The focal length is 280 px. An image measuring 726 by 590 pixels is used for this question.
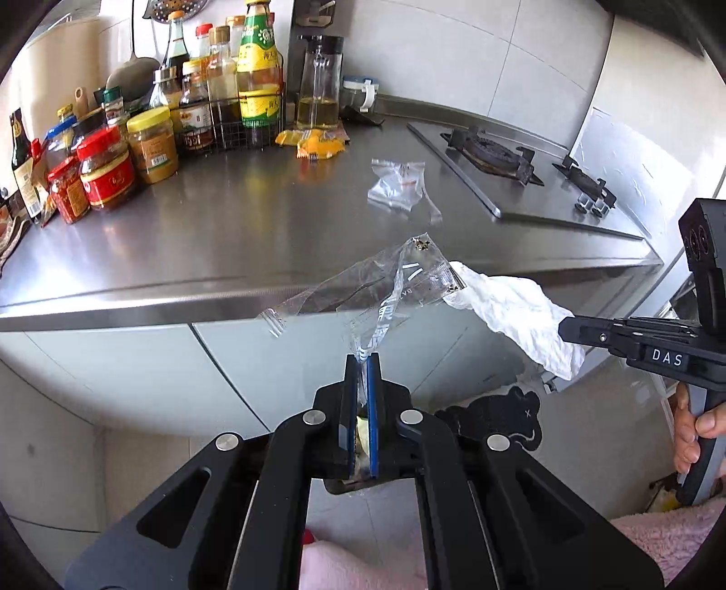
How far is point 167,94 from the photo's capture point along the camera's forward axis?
0.274 m

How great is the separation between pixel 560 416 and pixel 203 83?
5.384 ft

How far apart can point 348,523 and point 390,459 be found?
36.39 inches

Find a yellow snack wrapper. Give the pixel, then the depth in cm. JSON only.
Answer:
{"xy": [318, 143], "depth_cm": 34.8}

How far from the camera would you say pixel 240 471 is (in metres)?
0.061

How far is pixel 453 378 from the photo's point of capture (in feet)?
2.148

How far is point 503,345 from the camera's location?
22.11 inches

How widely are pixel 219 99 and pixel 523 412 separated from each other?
4.599ft

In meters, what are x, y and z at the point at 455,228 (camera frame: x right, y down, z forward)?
(0.109, -0.075, 0.312)

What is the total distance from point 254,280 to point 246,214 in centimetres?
10.0

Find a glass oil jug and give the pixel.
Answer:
[320,86]

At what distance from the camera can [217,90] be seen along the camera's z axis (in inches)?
12.00

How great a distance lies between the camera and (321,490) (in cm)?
73.5

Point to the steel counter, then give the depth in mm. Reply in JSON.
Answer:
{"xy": [204, 236], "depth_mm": 250}

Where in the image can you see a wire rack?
(227, 123)

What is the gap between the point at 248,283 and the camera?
0.220 meters

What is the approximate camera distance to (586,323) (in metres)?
0.147

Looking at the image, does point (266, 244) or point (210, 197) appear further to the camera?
point (210, 197)

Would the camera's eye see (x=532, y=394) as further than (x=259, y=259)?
Yes

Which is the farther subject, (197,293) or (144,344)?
(144,344)

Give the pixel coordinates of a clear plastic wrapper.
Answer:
[381,286]

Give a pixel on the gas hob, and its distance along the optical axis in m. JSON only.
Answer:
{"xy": [495, 152], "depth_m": 0.470}

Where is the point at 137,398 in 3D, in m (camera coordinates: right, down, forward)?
(-0.476, 0.223, 0.412)
